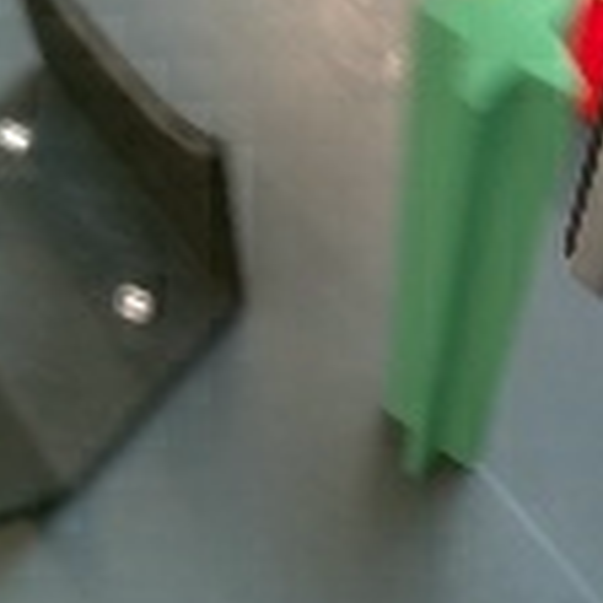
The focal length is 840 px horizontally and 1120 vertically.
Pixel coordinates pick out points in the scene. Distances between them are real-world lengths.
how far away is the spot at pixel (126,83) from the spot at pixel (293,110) I get 8.4 cm.
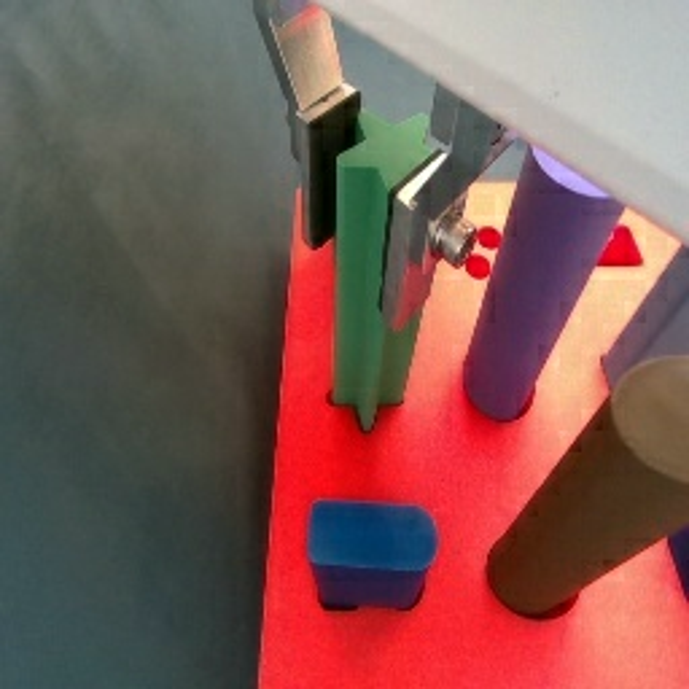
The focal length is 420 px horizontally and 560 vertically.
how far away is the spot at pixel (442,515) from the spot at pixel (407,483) I get 1.8 cm.
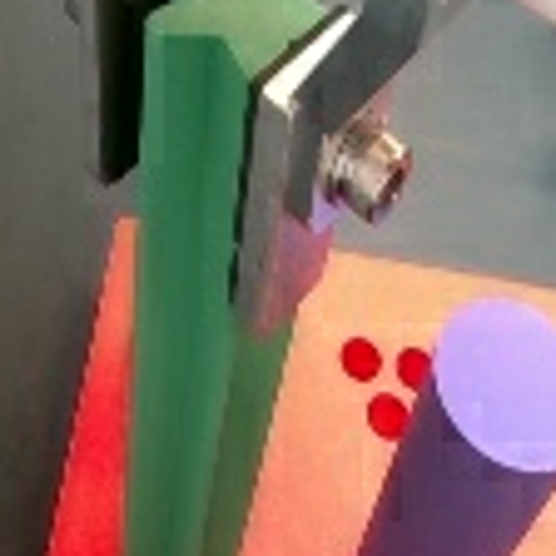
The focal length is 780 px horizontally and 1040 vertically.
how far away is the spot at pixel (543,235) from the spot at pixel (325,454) I get 18.6 cm.
